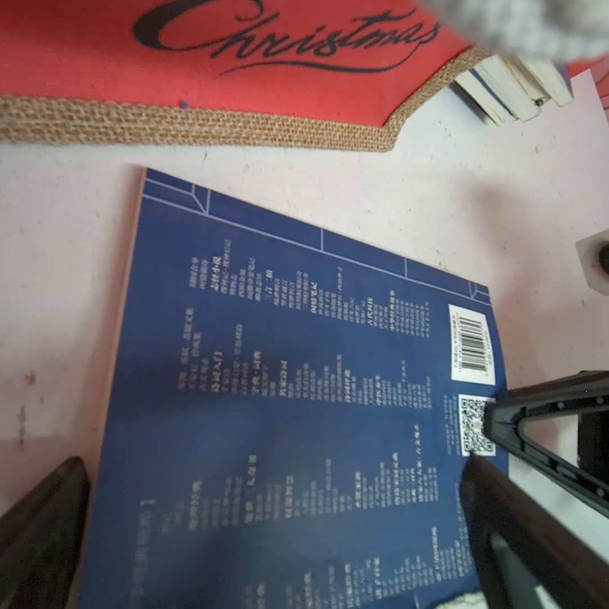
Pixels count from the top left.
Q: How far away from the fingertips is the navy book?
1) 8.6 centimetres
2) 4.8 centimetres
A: 2) 4.8 centimetres
